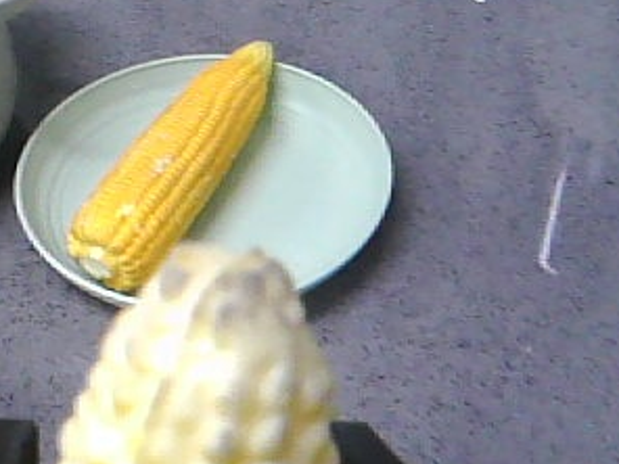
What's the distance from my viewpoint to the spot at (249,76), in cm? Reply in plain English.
In this image, the depth of the spot at (249,76) is roughly 57.0 centimeters.
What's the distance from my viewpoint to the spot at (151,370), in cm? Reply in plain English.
In this image, the depth of the spot at (151,370) is roughly 9.0 centimeters.
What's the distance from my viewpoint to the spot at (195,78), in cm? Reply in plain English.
In this image, the depth of the spot at (195,78) is roughly 57.2 centimeters.
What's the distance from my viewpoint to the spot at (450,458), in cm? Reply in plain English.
In this image, the depth of the spot at (450,458) is roughly 43.3 centimeters.
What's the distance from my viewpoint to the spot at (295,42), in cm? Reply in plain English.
In this image, the depth of the spot at (295,42) is roughly 65.0 centimeters.
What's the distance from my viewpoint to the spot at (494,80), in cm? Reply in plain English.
In this image, the depth of the spot at (494,80) is roughly 62.0 centimeters.
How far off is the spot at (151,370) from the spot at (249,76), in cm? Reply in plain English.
Going straight from the spot at (249,76) to the spot at (151,370) covers 49.0 centimeters.
